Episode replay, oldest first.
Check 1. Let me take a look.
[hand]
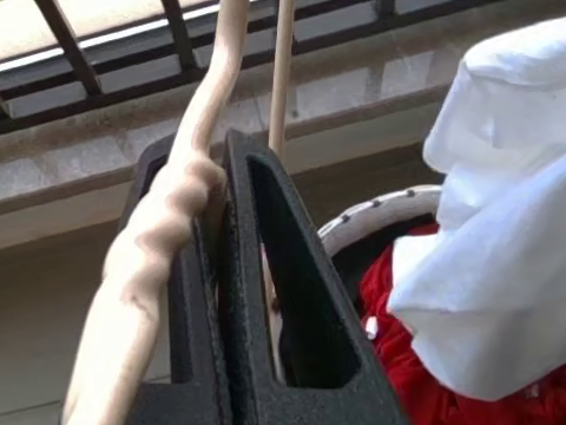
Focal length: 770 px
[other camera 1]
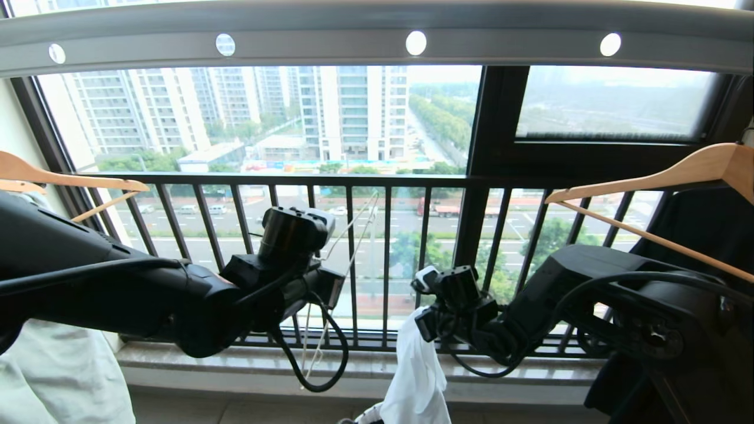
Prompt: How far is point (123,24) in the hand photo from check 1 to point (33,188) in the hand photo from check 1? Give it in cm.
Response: 27.1 centimeters.

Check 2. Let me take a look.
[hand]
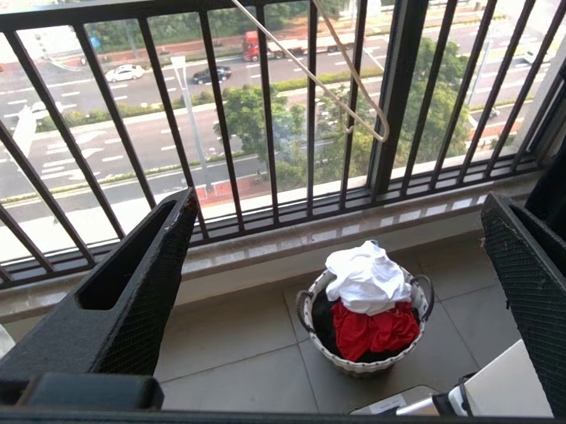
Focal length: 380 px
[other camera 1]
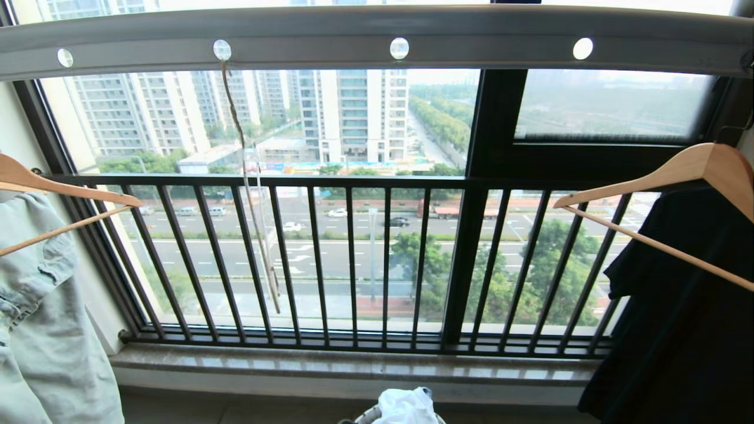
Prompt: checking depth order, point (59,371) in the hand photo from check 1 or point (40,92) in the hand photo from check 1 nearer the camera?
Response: Point (40,92) in the hand photo from check 1.

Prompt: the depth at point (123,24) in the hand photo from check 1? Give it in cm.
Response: 100.9 centimeters.

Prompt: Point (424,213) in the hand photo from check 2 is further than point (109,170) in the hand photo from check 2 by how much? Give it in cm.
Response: 37.6 centimeters.

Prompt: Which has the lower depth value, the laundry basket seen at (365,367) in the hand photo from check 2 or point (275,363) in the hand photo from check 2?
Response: The laundry basket seen at (365,367) in the hand photo from check 2.

